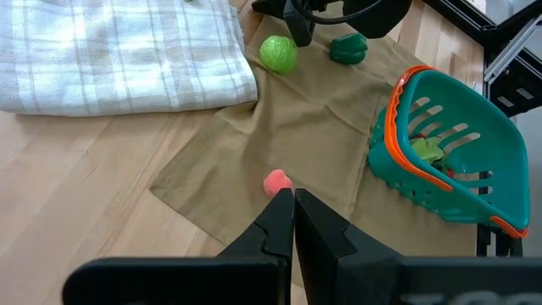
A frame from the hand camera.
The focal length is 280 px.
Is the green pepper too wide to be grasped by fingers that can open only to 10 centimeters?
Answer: nope
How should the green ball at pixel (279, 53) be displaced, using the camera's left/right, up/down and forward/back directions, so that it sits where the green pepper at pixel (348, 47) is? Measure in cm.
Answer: right: 10.7 centimeters, up: 3.1 centimeters, forward: 5.8 centimeters
